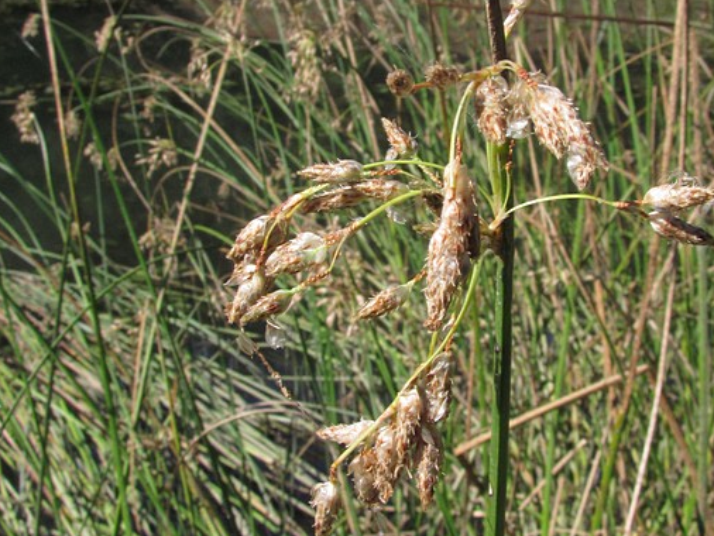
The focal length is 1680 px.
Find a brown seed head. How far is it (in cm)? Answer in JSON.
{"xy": [450, 243], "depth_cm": 24.4}
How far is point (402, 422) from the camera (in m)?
0.254
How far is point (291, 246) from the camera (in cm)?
27.0
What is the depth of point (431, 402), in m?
0.258
